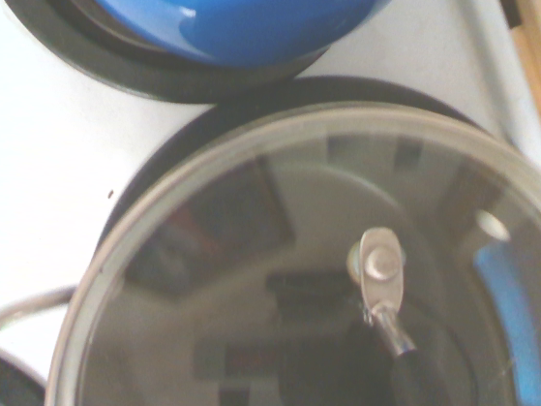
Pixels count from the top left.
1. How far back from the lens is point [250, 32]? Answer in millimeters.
204 millimeters
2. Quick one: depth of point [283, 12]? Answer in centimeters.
19.8 centimeters
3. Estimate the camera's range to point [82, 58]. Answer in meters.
0.260 meters
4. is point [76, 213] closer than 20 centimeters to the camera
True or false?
False
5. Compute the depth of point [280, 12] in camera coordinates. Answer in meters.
0.197 meters
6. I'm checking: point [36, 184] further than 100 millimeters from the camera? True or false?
True
